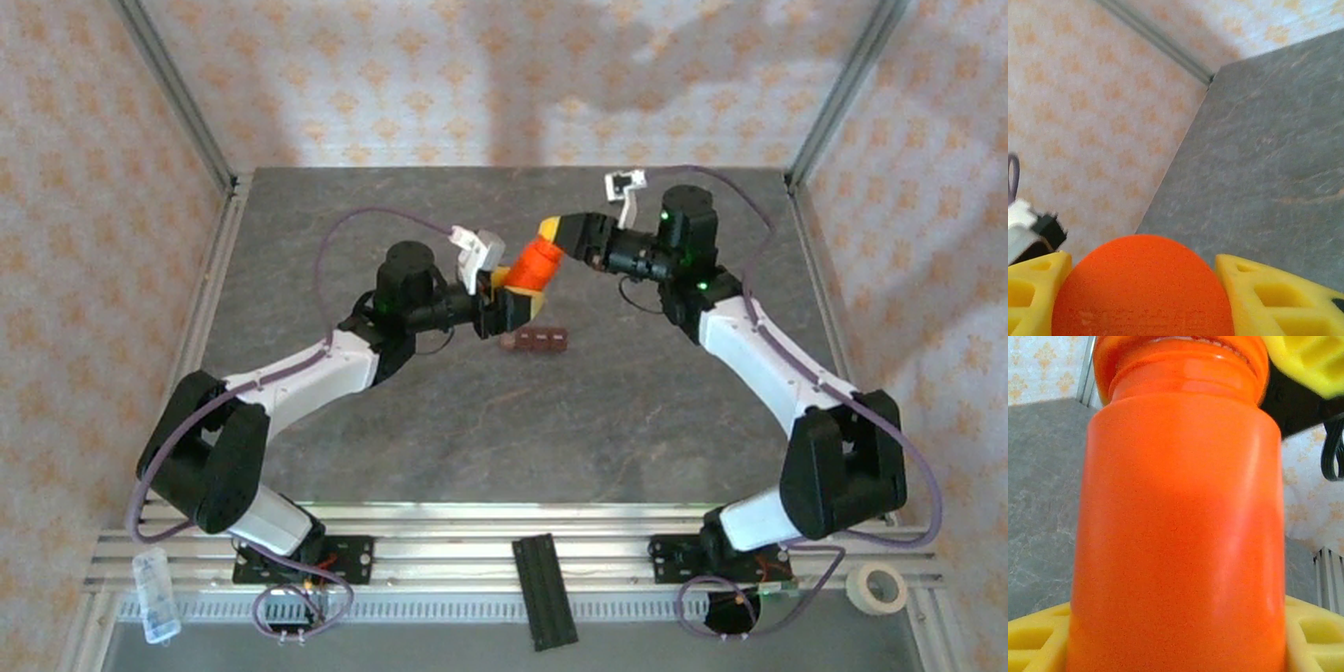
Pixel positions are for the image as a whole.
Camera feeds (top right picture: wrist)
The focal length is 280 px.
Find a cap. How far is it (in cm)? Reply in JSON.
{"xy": [1142, 286], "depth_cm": 7.7}
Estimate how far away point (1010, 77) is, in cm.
66.1
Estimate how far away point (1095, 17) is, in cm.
71.6
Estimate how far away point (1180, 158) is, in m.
0.727
